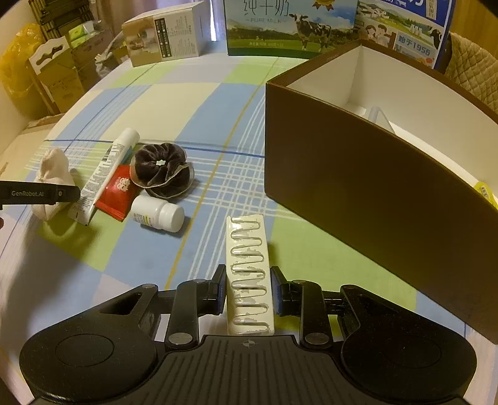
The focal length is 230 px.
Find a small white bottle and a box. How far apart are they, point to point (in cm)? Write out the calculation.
Small white bottle: pixel (156, 212), depth ≈ 19.5 cm
Box: pixel (175, 31), depth ≈ 38.5 cm
Offset in the image plane ≈ 42.1 cm
Depth offset = 38.5 - 19.5 = 19.0 cm
Straight-line distance = √(offset in the image plane² + depth offset²) = √(42.1² + 19.0²) = 46.2 cm
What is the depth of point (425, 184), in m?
0.104
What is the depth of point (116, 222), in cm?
22.0
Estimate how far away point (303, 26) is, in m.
0.358
